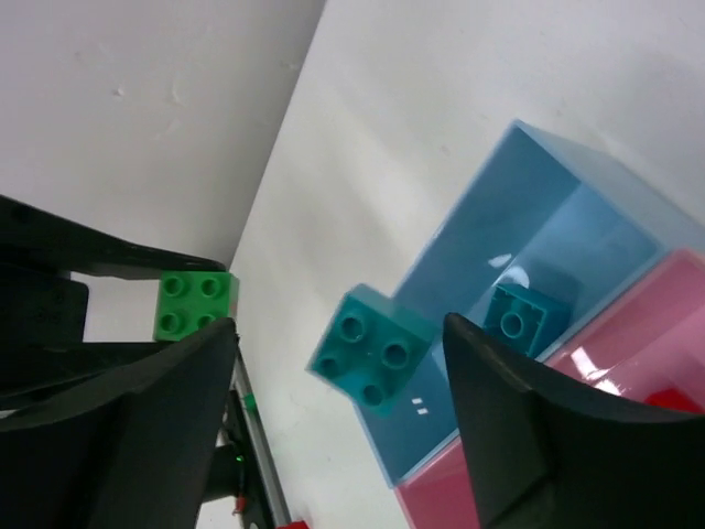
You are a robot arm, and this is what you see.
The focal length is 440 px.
Operator: If the gripper swept sideways toward the green brick at (x=194, y=298), which of its sides, right or left, would the gripper reach last, as seen from the camera?
Robot: Left
Operator: Moving the green brick at (x=194, y=298) which way, right or left, would make it more off-centre in the picture?
Robot: Left
